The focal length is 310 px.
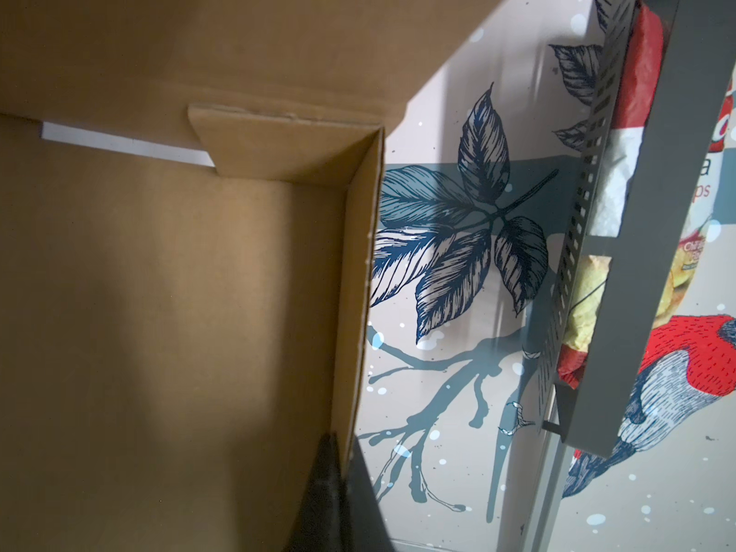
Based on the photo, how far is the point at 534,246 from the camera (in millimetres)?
440

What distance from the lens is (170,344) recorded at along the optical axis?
0.103 m

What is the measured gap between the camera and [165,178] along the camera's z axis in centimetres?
10.1

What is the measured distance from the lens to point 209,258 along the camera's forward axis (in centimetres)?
10.5

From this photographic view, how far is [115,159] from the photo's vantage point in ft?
0.323

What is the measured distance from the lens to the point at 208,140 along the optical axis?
0.085m

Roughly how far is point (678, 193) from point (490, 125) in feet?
0.682

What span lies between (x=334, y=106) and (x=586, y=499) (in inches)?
27.49

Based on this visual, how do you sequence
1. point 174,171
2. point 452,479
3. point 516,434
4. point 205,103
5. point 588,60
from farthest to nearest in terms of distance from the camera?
point 452,479
point 516,434
point 588,60
point 174,171
point 205,103

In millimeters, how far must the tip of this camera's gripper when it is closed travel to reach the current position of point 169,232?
87

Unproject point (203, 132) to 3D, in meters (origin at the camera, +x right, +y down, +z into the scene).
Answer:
(-0.046, -0.037, 0.082)

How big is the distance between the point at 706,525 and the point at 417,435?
441 millimetres

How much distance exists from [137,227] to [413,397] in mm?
495

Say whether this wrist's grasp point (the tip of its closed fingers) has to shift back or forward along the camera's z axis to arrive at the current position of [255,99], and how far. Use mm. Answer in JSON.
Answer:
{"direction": "back", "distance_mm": 24}

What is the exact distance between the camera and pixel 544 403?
13.57 inches

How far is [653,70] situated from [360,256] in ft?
0.909

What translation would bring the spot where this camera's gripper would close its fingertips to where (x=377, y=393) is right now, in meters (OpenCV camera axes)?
(0.024, 0.135, 0.434)

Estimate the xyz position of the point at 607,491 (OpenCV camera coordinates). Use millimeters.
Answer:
(375, 320, 534)

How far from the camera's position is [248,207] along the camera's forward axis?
0.108 m

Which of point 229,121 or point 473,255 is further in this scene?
point 473,255

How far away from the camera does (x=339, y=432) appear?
3.50 inches

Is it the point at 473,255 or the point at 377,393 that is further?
the point at 377,393

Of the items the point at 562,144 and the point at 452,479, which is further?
the point at 452,479

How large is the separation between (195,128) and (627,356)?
1.161 ft

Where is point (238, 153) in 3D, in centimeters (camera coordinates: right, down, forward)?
(-4.0, -3.5, 9.1)

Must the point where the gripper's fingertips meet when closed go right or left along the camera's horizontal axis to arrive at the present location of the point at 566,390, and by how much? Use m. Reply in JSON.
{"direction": "right", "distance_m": 0.198}

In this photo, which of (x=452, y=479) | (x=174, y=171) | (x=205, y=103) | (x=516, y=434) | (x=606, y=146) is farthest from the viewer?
(x=452, y=479)
